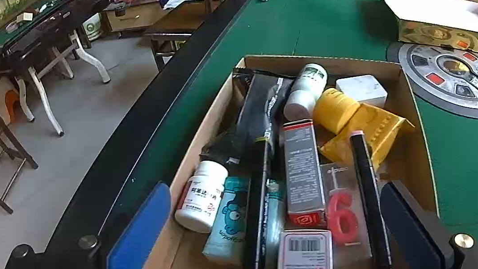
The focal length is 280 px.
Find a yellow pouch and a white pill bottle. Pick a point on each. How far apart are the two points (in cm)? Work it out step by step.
Yellow pouch: at (379, 126), depth ≈ 23.7 cm
White pill bottle: at (203, 191), depth ≈ 20.1 cm
Difference in the image plane ≈ 15.8 cm
Depth difference = 23.7 − 20.1 = 3.6 cm
Total distance = √(difference in the image plane² + depth difference²) = √(15.8² + 3.6²) = 16.2 cm
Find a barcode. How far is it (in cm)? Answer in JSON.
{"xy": [295, 243], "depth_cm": 16.2}
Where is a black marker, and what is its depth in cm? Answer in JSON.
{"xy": [362, 160], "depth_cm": 21.2}
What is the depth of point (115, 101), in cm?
156.8
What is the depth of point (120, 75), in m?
1.809
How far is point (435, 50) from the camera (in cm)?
40.0
